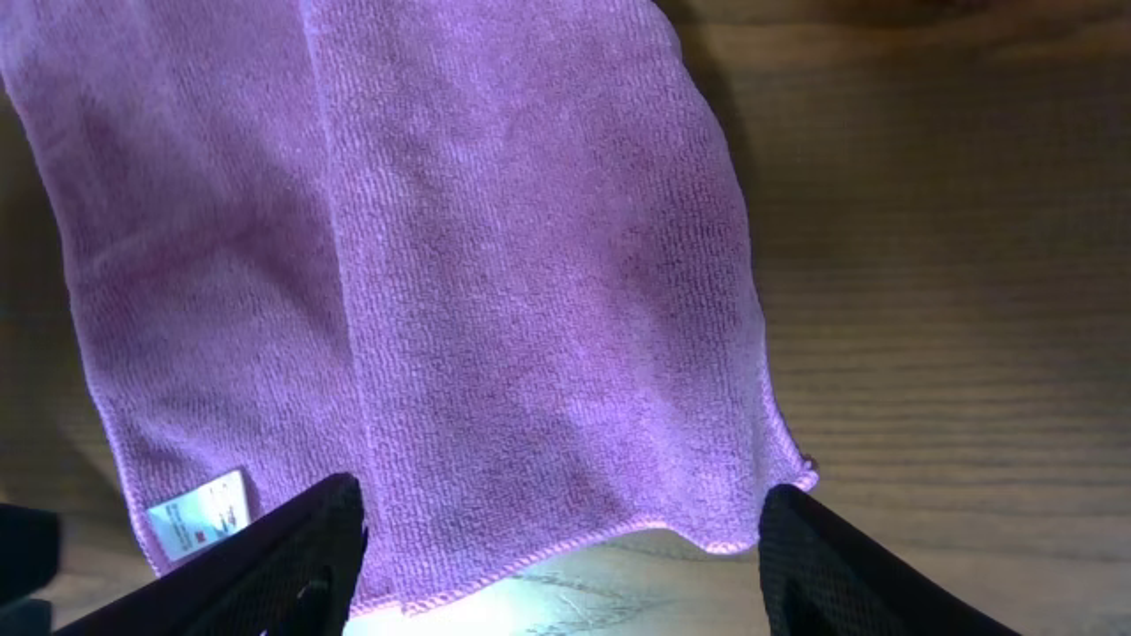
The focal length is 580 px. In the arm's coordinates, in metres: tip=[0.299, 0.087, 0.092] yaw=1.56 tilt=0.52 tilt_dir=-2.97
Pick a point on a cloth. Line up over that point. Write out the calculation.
Cloth: pixel (398, 196)
Going straight down, the gripper lands at: (590, 447)
Gap right in the picture ≈ -0.059 m
Gap up in the picture ≈ 0.078 m
Picture right, in the arm's axes = (cos(yaw), sin(yaw)) = (cos(1.56), sin(1.56)) = (0.011, 1.000)
Picture up, in the arm's axes = (-sin(yaw), cos(yaw)) = (-1.000, 0.011)
Move = gap right · picture right + gap up · picture up = -0.059 · (0.011, 1.000) + 0.078 · (-1.000, 0.011) = (-0.079, -0.058) m
New position = tip + move = (0.299, 0.087) + (-0.079, -0.058) = (0.220, 0.029) m
Length of the move = √((-0.079)² + (-0.058)²) = 0.098 m
Lined up already (within 0.02 m)? 0.098 ≥ 0.02, so no
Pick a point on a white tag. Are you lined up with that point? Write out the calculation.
White tag: pixel (198, 518)
Going straight down, the gripper lands at: (590, 447)
Gap right in the picture ≈ -0.141 m
Gap up in the picture ≈ -0.029 m
Picture right, in the arm's axes = (cos(yaw), sin(yaw)) = (cos(1.56), sin(1.56)) = (0.011, 1.000)
Picture up, in the arm's axes = (-sin(yaw), cos(yaw)) = (-1.000, 0.011)
Move = gap right · picture right + gap up · picture up = -0.141 · (0.011, 1.000) + (-0.029) · (-1.000, 0.011) = (0.027, -0.141) m
New position = tip + move = (0.299, 0.087) + (0.027, -0.141) = (0.326, -0.054) m
Length of the move = √(0.027² + (-0.141)²) = 0.144 m
Lined up (within 0.02 m)? 0.144 ≥ 0.02, so no
